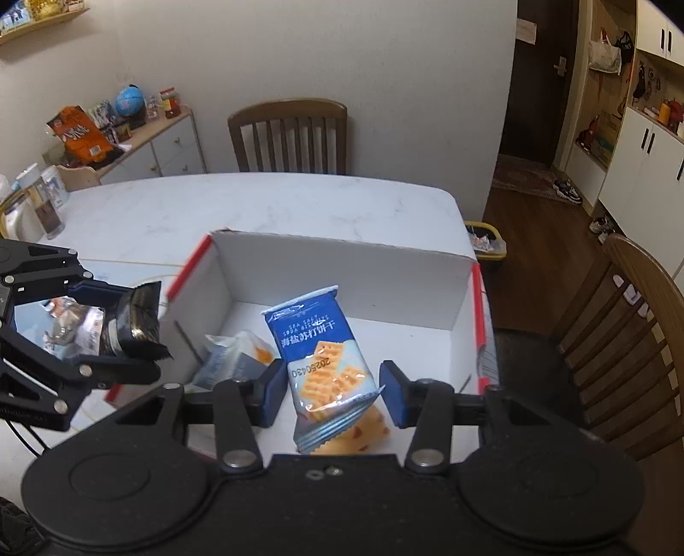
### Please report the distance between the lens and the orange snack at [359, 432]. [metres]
0.237 meters.

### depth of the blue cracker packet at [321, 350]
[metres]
0.149 meters.

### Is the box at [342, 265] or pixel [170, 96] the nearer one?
The box at [342, 265].

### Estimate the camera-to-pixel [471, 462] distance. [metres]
0.050 meters.

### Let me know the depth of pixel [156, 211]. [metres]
0.574 meters.

